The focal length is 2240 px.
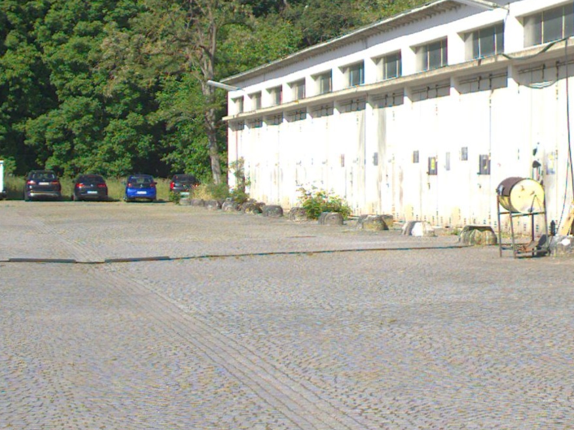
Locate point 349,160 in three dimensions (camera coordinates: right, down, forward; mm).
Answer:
(2105, -1826, 75113)

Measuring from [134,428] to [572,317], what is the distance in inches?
377

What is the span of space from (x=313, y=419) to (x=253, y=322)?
876cm

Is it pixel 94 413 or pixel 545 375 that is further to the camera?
pixel 545 375

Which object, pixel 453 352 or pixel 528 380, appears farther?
pixel 453 352

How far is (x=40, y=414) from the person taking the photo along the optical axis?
14.0 m

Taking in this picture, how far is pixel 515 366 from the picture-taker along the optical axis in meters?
17.4

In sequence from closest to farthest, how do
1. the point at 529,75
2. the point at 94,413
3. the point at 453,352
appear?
the point at 94,413 < the point at 453,352 < the point at 529,75

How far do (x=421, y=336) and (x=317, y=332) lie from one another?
3.82ft

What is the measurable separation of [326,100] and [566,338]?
59.8m

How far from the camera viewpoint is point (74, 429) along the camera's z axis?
1332 centimetres

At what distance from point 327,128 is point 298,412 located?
211ft

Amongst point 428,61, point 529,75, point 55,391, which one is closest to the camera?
point 55,391

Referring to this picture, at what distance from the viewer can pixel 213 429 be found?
13.6m

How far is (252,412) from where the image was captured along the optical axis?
47.7 feet

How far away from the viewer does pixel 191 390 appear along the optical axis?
1582 centimetres

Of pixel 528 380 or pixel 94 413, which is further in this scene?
pixel 528 380

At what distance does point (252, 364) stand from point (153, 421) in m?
4.52

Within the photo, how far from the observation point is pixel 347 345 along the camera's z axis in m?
19.5

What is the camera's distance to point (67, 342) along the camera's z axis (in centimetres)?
1997

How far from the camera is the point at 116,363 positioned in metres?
17.9

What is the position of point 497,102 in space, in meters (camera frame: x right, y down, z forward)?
(5.01, -2.66, 53.07)

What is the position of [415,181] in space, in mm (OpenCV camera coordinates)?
(3644, -958, 63543)
